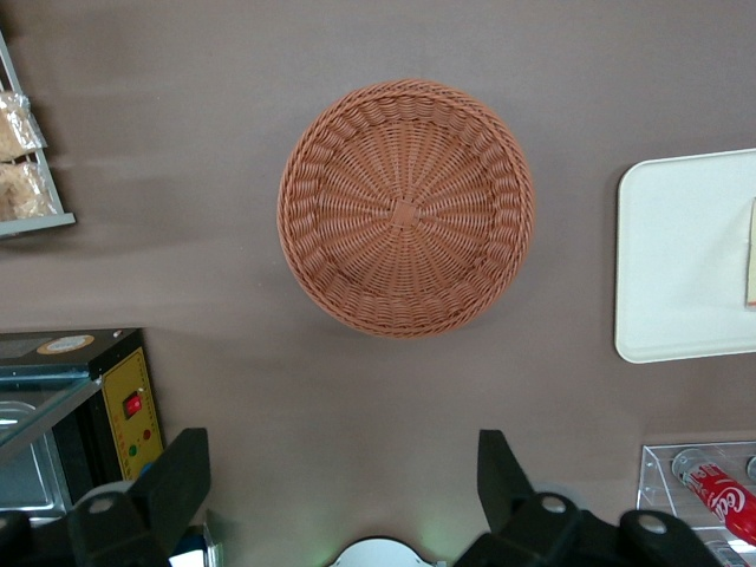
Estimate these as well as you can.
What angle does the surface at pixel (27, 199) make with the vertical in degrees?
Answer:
71
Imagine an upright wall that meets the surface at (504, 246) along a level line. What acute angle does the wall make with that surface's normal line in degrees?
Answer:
62
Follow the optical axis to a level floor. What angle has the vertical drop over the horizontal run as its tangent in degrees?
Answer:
75
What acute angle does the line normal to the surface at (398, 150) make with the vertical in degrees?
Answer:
2
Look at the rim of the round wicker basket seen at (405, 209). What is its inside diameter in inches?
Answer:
11
